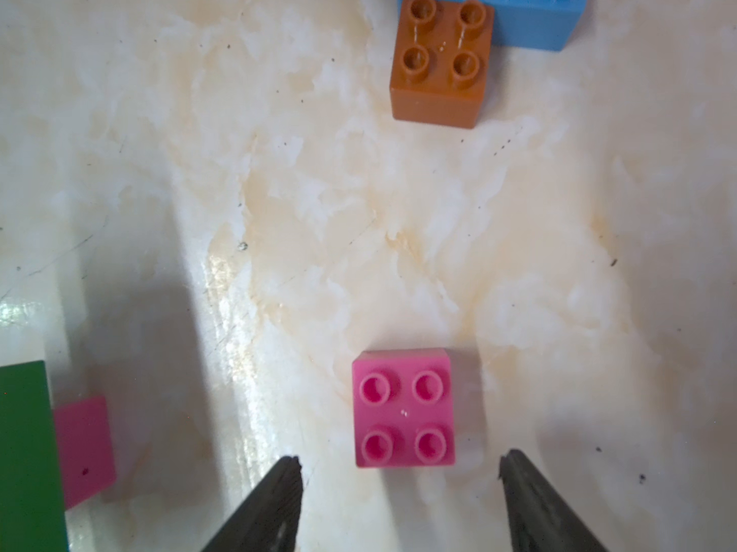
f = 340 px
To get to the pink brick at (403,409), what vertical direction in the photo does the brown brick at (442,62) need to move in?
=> Down.
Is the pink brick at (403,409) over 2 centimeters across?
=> Yes.
